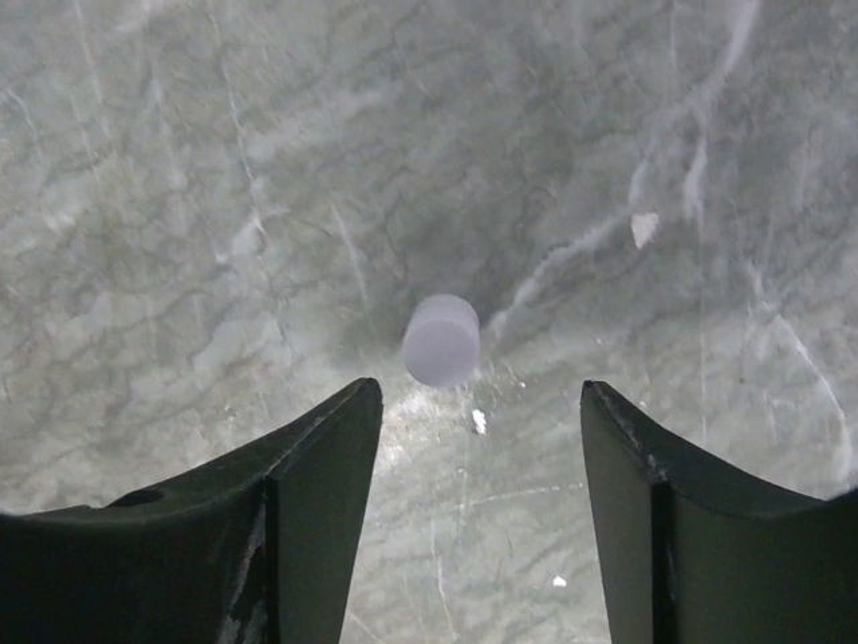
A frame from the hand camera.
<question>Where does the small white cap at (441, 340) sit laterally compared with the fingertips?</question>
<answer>The side offset from the fingertips to the small white cap at (441, 340) works out to 10 millimeters to the left.</answer>
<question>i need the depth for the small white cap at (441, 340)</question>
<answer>The distance between the lens and the small white cap at (441, 340) is 149 millimeters.</answer>
